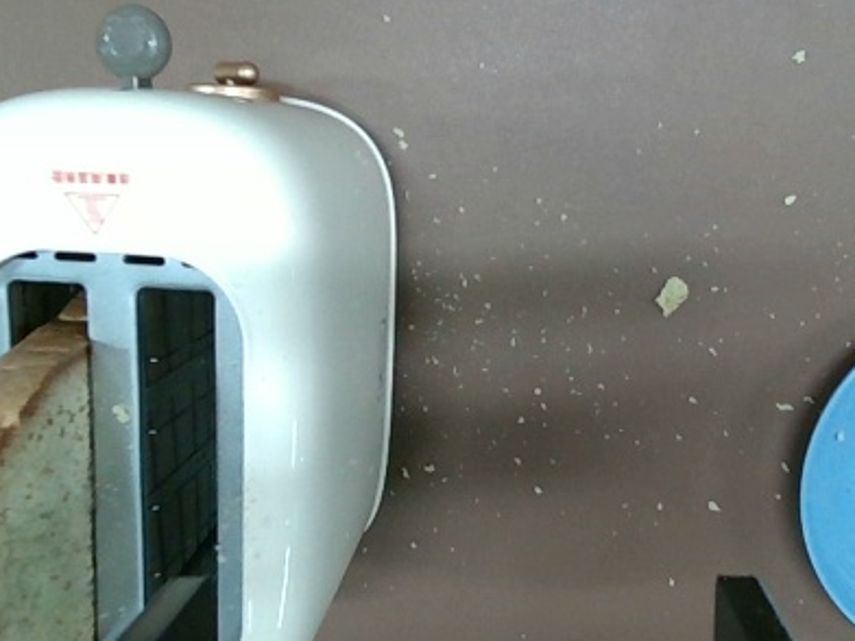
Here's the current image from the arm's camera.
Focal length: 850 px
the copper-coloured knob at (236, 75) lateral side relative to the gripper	Left
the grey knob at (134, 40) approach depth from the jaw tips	11.6 centimeters
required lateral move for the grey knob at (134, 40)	Left
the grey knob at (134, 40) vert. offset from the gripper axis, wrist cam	12.8 centimeters up
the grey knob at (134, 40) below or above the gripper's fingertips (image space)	Above
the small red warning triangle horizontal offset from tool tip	12.1 centimeters to the left
